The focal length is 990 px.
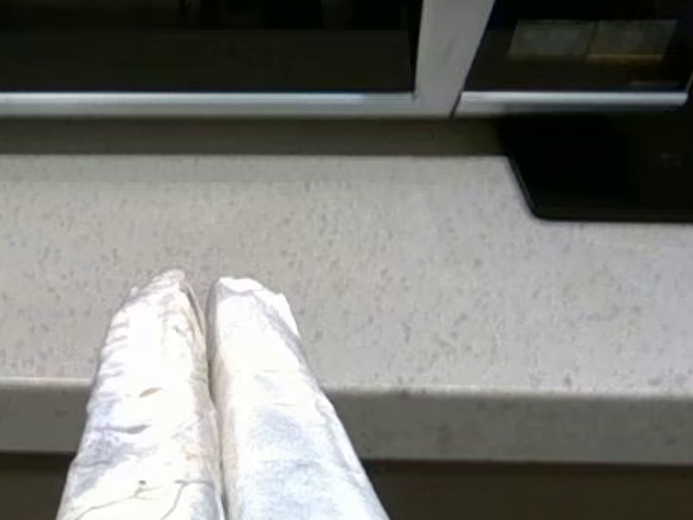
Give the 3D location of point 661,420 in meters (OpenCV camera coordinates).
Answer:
(0.110, 0.059, 0.387)

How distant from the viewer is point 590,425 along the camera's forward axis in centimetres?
38.2

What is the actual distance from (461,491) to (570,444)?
4.6 cm

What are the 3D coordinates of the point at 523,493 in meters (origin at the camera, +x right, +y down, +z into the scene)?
(0.067, 0.092, 0.406)

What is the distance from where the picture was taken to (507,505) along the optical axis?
408mm

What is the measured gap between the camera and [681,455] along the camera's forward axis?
1.281ft

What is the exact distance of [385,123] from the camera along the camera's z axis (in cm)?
50.5

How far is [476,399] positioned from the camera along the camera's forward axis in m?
0.373

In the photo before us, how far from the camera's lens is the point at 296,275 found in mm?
412

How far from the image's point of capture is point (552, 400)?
0.378 metres

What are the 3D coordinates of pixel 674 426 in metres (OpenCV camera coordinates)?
(0.114, 0.061, 0.388)

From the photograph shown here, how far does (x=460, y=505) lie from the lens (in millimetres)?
405

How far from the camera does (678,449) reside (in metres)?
0.390
